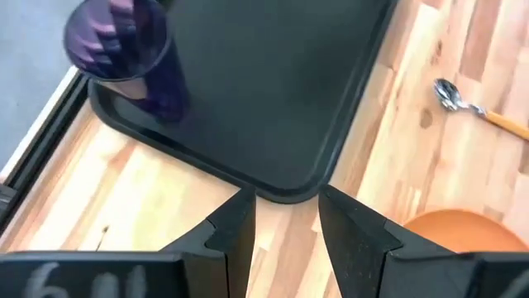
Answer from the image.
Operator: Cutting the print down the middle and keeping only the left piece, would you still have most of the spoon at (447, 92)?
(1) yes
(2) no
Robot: (2) no
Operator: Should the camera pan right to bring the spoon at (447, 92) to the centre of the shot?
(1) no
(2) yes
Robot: (2) yes
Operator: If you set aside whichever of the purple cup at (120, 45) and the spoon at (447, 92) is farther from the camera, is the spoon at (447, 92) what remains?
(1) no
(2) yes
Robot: (1) no
